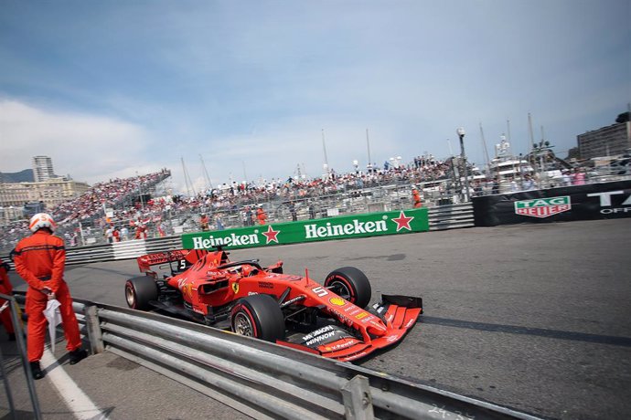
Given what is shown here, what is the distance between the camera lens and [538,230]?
433 inches

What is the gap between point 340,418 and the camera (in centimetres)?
224

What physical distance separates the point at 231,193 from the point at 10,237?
1539 cm

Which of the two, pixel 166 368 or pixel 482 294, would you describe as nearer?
pixel 166 368

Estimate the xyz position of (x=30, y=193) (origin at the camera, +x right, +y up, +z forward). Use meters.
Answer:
(-33.12, 1.97, 42.69)

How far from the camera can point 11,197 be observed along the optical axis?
3616 cm

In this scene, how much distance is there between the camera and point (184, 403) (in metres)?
3.29

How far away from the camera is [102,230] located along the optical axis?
2161 centimetres

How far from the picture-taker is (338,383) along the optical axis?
86.6 inches

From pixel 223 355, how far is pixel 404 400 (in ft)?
5.81

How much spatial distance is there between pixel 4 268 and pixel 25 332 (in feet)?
4.01

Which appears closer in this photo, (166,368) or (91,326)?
(166,368)

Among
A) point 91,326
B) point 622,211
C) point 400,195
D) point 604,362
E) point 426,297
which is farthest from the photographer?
point 400,195

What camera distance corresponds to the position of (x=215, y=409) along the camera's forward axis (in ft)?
10.3

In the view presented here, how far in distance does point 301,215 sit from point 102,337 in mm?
13510

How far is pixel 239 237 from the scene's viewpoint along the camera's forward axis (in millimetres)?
17047

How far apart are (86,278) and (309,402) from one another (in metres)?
12.9

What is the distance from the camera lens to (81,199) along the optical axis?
38.5 m

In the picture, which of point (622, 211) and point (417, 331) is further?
point (622, 211)

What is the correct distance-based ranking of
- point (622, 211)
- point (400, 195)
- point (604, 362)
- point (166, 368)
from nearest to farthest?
point (604, 362) < point (166, 368) < point (622, 211) < point (400, 195)

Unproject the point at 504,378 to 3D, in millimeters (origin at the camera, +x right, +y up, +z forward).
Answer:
(1620, -1448, 3150)

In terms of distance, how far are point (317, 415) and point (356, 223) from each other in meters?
12.7

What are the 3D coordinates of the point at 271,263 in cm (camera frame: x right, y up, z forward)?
(-140, -169, 1159)
